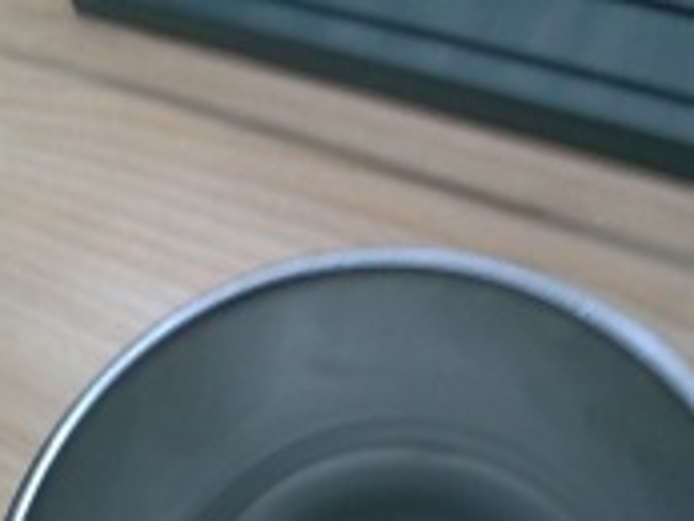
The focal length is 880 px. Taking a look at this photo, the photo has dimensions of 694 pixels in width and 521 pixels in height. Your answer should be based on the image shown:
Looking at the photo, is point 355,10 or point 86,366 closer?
point 86,366

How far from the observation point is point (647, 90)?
0.21 m

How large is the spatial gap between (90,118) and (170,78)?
26 millimetres

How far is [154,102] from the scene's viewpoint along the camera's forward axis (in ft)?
0.83

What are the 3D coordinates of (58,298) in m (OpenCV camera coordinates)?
(-0.072, 0.009, 0.214)

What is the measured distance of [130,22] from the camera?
0.27 metres

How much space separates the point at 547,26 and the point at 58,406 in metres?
0.15

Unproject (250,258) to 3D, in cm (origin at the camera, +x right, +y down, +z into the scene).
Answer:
(-2.4, -0.1, 21.5)

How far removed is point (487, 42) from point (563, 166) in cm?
3.8

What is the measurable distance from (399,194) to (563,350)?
0.11 meters

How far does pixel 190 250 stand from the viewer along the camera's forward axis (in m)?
0.22

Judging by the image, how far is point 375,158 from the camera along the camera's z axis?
0.23m

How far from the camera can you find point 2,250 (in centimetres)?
22.6

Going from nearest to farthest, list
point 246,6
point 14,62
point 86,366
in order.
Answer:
point 86,366
point 246,6
point 14,62

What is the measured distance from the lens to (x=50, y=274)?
21.9cm

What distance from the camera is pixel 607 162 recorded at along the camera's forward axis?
0.22 m

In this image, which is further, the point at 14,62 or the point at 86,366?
the point at 14,62

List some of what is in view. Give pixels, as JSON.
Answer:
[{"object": "steel cup", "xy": [399, 514]}]
